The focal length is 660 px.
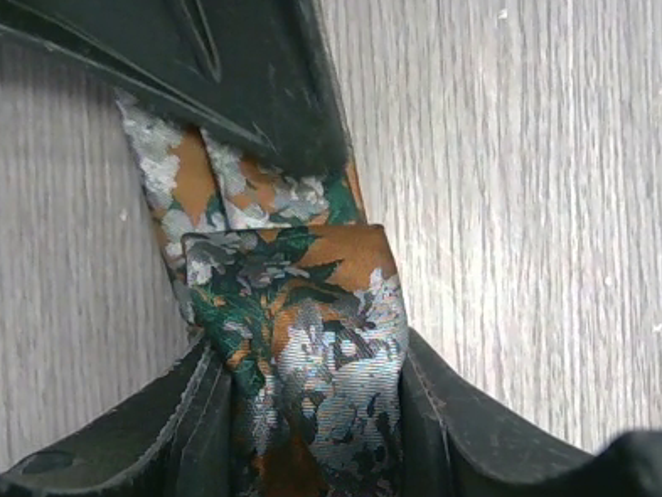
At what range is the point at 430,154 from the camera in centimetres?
17.2

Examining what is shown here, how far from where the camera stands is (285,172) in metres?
0.15

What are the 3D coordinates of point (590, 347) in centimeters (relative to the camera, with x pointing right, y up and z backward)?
(6.8, -2.6, -17.3)

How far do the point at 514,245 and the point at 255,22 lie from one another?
0.09 metres

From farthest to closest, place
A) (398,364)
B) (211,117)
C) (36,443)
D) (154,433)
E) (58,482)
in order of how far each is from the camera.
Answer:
(36,443) → (211,117) → (398,364) → (154,433) → (58,482)

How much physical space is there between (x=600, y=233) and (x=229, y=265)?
10.5 centimetres

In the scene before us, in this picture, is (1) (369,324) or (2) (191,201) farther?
(2) (191,201)

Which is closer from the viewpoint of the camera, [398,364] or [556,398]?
[398,364]

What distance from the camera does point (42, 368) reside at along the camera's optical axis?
0.16m

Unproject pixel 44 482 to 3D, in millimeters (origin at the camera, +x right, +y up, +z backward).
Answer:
(-28, -23, -63)

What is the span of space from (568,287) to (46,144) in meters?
0.14

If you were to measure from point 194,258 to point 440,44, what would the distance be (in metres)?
0.09

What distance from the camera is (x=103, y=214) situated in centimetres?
16.3

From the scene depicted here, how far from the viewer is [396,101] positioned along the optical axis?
17.1cm

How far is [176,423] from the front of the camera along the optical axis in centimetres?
8.7

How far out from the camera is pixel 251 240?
12.8 centimetres

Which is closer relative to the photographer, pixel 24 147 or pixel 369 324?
pixel 369 324

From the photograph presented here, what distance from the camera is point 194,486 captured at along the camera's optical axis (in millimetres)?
84

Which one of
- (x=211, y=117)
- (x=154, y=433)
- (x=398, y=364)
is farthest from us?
(x=211, y=117)

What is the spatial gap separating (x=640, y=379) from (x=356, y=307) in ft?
0.33

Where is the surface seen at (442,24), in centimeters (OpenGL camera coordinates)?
(2.9, 5.8, -17.3)

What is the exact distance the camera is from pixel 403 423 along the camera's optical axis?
0.11 metres
